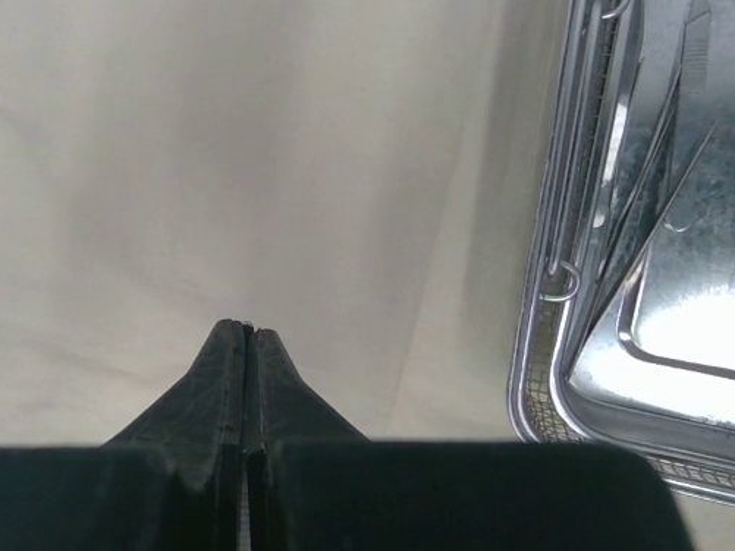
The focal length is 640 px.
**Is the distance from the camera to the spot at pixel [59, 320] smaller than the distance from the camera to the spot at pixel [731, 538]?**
No

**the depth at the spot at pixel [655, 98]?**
Maybe 0.310 m.

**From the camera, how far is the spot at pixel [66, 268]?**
The spot at pixel [66, 268] sits about 0.372 m away.

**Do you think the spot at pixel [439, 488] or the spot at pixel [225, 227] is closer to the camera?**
The spot at pixel [439, 488].

